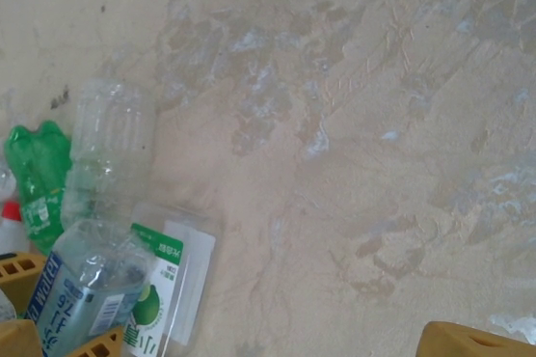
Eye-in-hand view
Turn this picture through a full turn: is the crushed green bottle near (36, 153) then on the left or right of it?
Left
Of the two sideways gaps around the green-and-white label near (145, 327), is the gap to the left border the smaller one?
Yes
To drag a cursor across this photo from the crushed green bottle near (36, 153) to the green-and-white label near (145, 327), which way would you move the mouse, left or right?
Right
